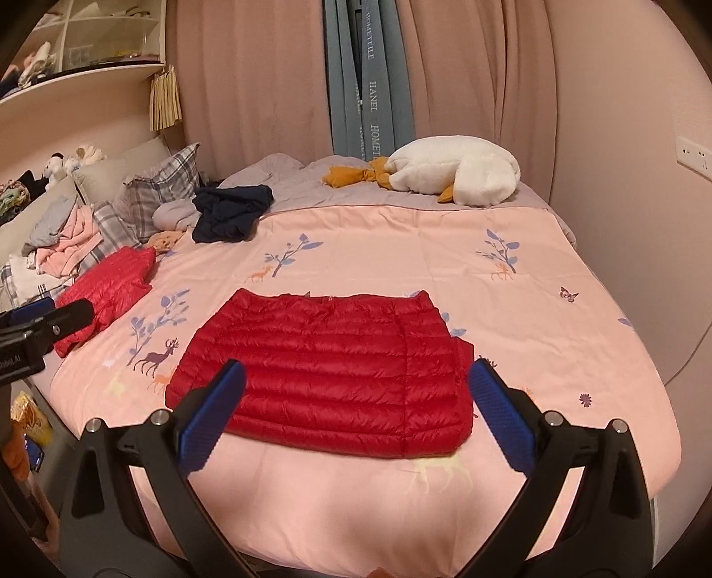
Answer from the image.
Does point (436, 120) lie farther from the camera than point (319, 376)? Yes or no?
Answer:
yes
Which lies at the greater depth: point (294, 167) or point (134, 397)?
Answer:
point (294, 167)
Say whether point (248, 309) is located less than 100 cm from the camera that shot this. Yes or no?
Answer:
yes
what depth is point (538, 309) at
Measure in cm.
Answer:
around 48.7 cm
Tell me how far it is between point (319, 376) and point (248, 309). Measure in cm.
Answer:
around 23.5 cm
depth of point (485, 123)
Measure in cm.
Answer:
around 118.8 cm
